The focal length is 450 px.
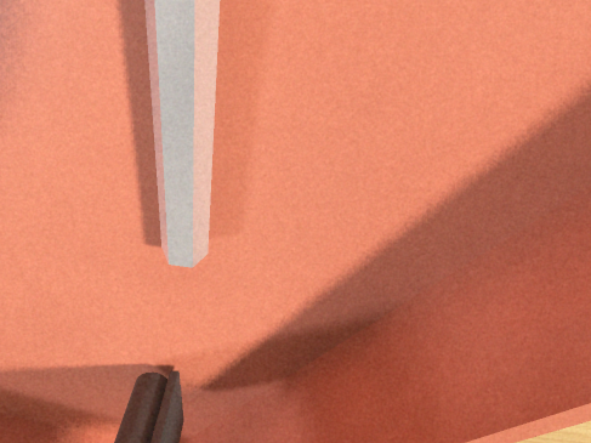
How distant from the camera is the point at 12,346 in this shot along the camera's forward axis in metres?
0.115

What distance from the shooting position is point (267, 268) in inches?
3.44

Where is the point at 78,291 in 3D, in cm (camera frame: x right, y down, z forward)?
(-4.7, 1.5, 9.6)

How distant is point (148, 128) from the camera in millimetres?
65

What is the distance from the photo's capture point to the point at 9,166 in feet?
0.233

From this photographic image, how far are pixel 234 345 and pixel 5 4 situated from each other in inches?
3.22

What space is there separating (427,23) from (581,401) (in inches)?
1.96

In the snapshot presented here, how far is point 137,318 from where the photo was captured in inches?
4.03

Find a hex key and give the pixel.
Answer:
(182, 84)

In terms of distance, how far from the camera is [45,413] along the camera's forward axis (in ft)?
0.486

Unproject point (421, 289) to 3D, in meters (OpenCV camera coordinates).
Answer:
(0.025, 0.013, 0.090)

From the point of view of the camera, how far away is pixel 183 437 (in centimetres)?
15.8

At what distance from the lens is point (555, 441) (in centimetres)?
15.2
